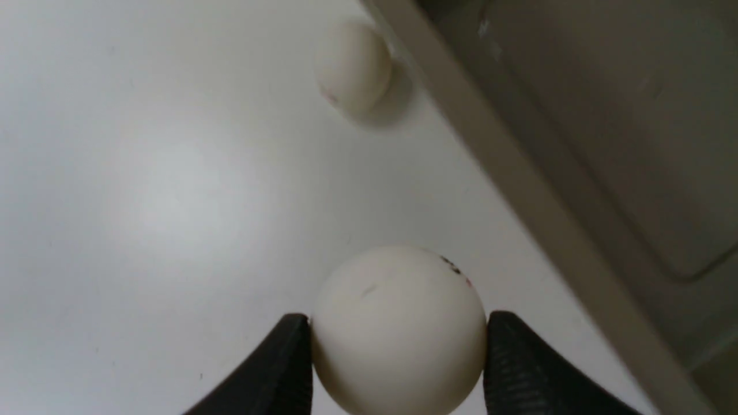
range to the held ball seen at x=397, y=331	0.106 m.
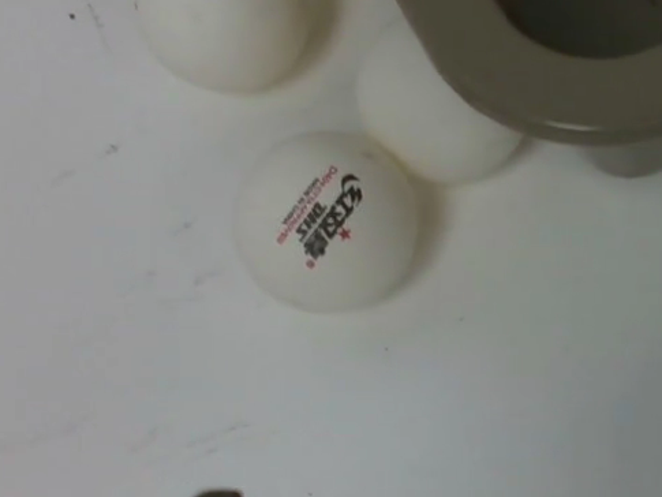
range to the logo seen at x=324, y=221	0.260 m.
